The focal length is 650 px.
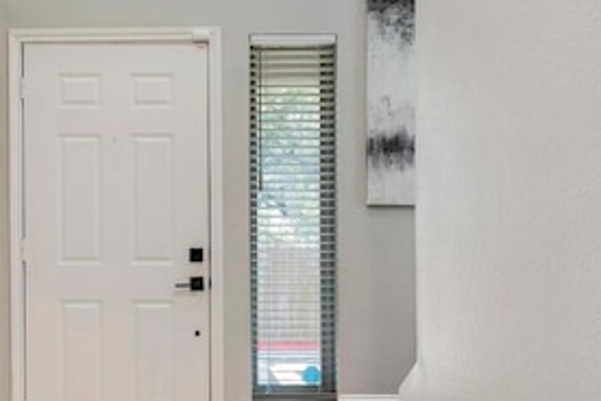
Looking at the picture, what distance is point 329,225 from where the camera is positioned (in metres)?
3.24

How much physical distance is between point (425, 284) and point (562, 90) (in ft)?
2.90

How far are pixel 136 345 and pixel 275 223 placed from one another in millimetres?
900

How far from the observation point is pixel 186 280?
306cm

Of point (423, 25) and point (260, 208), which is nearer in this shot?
point (423, 25)

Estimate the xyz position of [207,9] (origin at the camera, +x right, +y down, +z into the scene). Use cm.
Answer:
(-46, -92, 311)

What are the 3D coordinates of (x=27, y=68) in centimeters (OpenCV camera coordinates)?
(-132, -64, 296)

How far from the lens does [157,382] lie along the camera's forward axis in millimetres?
3030

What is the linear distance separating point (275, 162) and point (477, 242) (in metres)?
1.55

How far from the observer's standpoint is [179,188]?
306 cm

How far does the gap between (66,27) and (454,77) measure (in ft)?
6.27

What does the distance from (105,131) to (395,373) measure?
5.97ft

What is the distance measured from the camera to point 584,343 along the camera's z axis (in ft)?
4.53

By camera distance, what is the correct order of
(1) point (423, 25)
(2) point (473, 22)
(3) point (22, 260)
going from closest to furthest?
(2) point (473, 22)
(1) point (423, 25)
(3) point (22, 260)

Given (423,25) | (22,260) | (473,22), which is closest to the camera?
(473,22)

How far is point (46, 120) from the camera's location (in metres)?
2.96

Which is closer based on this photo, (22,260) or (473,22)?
(473,22)

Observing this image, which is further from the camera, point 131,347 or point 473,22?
point 131,347

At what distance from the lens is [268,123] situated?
3207 mm

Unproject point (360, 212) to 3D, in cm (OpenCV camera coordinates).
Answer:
(26, 6, 322)

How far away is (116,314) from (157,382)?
38cm

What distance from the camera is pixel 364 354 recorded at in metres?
3.22

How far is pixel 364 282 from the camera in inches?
127
